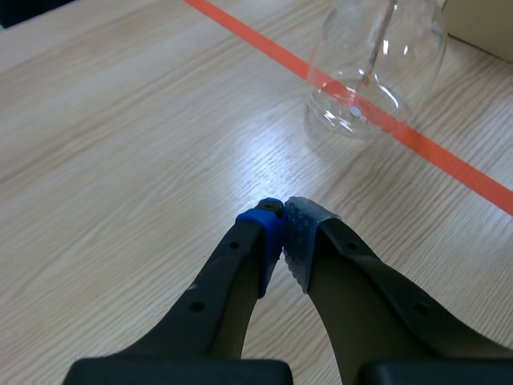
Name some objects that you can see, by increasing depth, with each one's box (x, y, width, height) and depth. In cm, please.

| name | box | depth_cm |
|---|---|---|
| clear glass cup | [305, 0, 141, 138] | 21.1 |
| stirring stick | [356, 0, 42, 91] | 21.9 |

